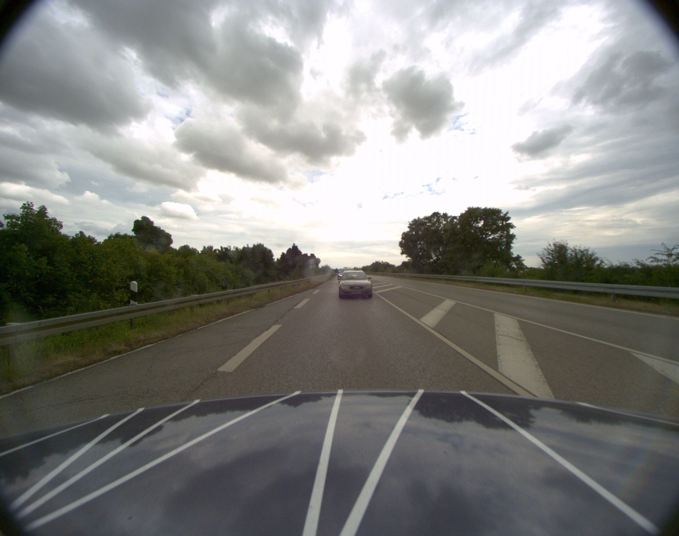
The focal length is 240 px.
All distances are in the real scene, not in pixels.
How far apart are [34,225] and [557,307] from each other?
905 inches

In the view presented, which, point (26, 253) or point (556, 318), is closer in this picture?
point (556, 318)

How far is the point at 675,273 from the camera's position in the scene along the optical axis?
8.33m

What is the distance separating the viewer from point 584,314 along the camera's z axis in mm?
7476

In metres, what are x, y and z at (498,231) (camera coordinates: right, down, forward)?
(17.19, -4.30, 25.98)

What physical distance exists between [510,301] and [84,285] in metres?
21.9

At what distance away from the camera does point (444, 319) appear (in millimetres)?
7348

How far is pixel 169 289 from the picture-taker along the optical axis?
17.3 metres

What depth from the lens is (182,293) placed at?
19.3 meters

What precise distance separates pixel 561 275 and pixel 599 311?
437 cm

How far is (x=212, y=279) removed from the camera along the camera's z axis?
80.2 ft

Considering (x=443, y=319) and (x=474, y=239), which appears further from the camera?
(x=474, y=239)

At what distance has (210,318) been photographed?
7744mm

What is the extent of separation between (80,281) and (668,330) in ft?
73.9

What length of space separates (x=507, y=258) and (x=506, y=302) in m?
18.1

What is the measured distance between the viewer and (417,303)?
10778 mm

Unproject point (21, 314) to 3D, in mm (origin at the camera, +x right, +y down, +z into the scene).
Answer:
(-14157, 1933, 10570)

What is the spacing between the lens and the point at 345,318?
7855mm

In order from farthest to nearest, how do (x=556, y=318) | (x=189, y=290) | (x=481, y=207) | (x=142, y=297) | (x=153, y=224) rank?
1. (x=481, y=207)
2. (x=153, y=224)
3. (x=189, y=290)
4. (x=142, y=297)
5. (x=556, y=318)

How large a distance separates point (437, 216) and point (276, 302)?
3092 cm

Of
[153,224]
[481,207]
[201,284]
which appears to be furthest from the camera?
[481,207]

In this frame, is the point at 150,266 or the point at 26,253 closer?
the point at 26,253

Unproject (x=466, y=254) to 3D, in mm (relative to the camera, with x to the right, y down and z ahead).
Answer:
(14273, -1797, 26991)
